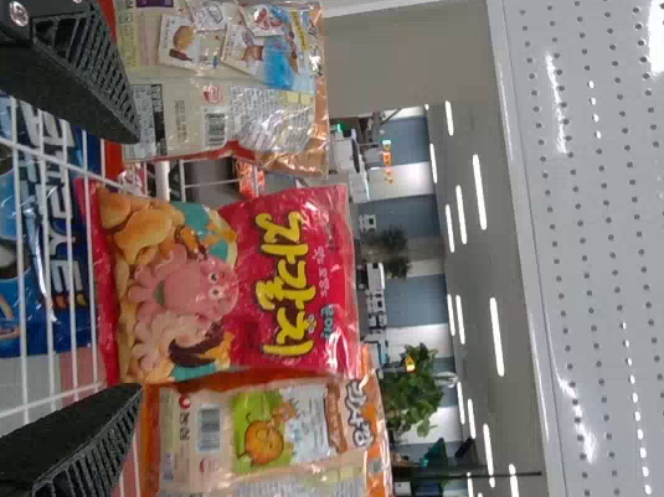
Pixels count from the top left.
Query: Tell me by how much the spot at pixel (289, 55) is farther from the camera than the spot at pixel (76, 27).
1. 67 cm
2. 32 cm
Result: 2. 32 cm
Query: What is the distance between the camera and the perforated panel seen at (614, 278)?
1. 12 cm
2. 22 cm
3. 42 cm
Result: 3. 42 cm
Query: For this image, determine the depth of the spot at pixel (535, 47).
1. 46 cm
2. 87 cm
Result: 1. 46 cm
Query: what depth is the spot at pixel (20, 439) at
1. 11 cm
2. 5 cm
3. 16 cm
4. 8 cm
Result: 1. 11 cm
